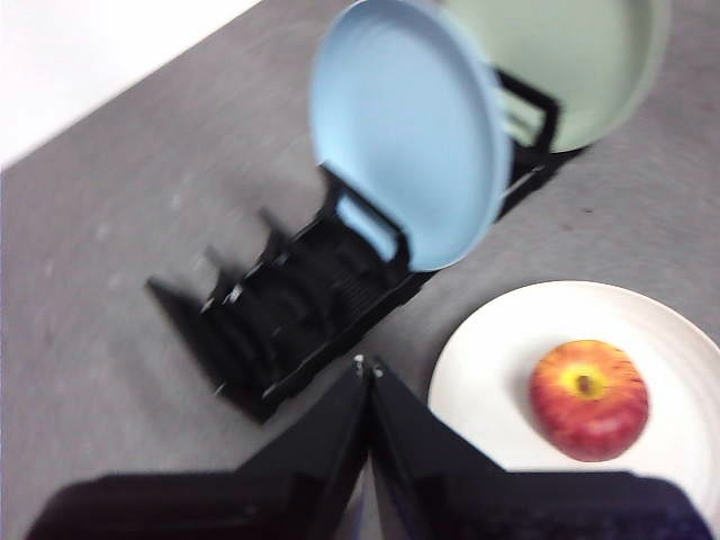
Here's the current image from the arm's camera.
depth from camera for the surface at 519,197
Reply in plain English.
Relative to the camera, the surface at 519,197 sits at a depth of 44.8 cm.
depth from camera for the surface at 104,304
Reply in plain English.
Relative to the camera, the surface at 104,304 sits at a depth of 49.6 cm.
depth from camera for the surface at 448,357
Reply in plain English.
Relative to the camera, the surface at 448,357 sits at a depth of 39.2 cm.
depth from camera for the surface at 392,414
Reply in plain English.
Relative to the camera, the surface at 392,414 sits at a depth of 9.7 cm.
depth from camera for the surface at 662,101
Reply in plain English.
Relative to the camera, the surface at 662,101 sits at a depth of 48.0 cm.
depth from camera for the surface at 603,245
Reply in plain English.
Relative to the camera, the surface at 603,245 sits at a depth of 41.9 cm.
